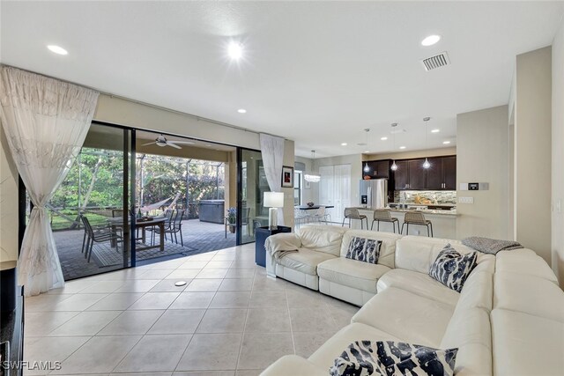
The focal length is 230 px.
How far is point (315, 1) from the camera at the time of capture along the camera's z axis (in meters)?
1.74

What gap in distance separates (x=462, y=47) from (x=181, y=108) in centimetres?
403

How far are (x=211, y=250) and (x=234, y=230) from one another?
1.89 meters

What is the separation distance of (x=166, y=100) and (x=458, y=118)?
5232 mm

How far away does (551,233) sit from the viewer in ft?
7.56

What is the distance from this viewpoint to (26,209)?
291 centimetres

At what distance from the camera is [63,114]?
3.05 meters

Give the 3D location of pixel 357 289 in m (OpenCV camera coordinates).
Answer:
(0.84, 1.14, 2.55)

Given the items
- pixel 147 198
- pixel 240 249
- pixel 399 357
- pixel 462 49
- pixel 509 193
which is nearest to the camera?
pixel 399 357

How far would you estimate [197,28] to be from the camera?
2.04 metres

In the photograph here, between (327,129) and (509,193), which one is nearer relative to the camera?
(509,193)

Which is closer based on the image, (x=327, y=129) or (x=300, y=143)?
(x=327, y=129)

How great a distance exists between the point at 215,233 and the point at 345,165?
5650 millimetres

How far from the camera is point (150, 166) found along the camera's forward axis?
28.4ft

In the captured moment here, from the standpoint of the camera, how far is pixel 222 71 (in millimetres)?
2762

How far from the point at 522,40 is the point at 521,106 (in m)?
0.66

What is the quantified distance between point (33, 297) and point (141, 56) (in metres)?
3.11

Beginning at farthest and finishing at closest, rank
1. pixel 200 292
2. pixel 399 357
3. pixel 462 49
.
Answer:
1. pixel 200 292
2. pixel 462 49
3. pixel 399 357

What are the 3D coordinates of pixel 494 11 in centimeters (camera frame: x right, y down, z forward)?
(172, -142, 184)

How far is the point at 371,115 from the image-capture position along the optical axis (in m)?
4.45

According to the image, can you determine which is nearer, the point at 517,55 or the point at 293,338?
the point at 293,338

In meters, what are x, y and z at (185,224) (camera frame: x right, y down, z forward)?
(-3.73, 1.43, 8.81)

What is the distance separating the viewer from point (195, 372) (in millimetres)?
1674
